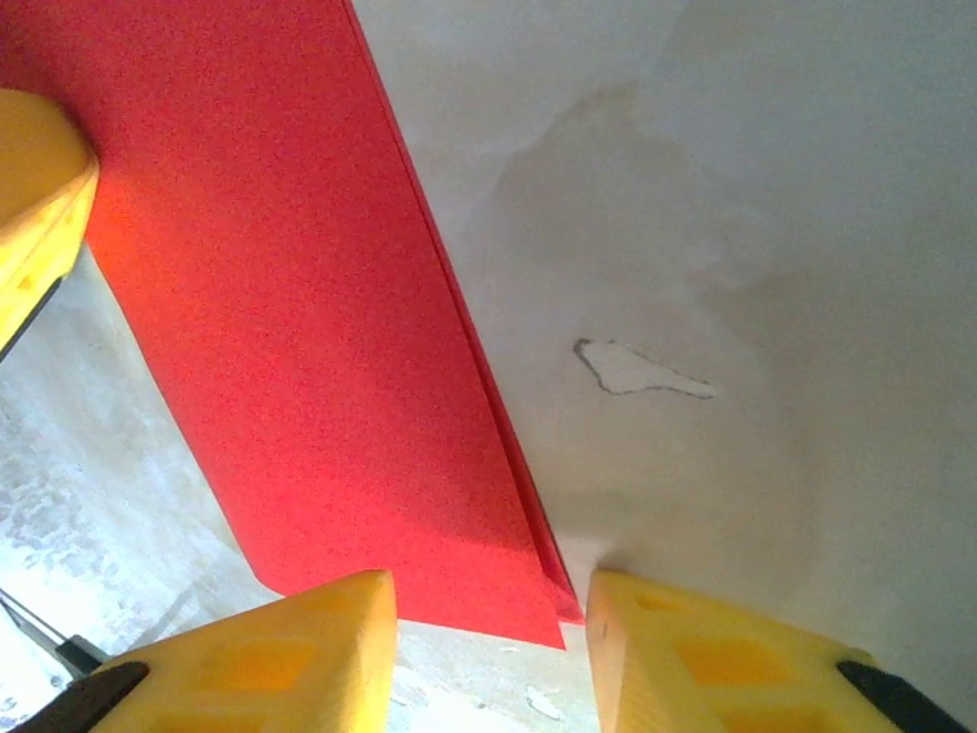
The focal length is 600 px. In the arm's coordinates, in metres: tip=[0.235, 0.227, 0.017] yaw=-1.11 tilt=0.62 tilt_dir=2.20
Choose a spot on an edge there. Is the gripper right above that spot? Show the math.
Edge there: at (489, 397)
Spot straight below the gripper: (522, 564)
Offset right in the picture ≈ -0.007 m
Offset up in the picture ≈ 0.031 m
Picture right, in the arm's axes = (cos(yaw), sin(yaw)) = (cos(-1.11), sin(-1.11)) = (0.445, -0.896)
Picture up, in the arm's axes = (-sin(yaw), cos(yaw)) = (0.896, 0.445)
Move = offset right * picture right + offset up * picture up = -0.007 * (0.445, -0.896) + 0.031 * (0.896, 0.445) = (0.025, 0.020) m
Target = tip + move = (0.235, 0.227) + (0.025, 0.020) = (0.260, 0.247) m
Distance to move = sqrt(0.025^2 + 0.020^2) = 0.032 m
Lined up (within 0.02 m)? 0.032 >= 0.02, so no
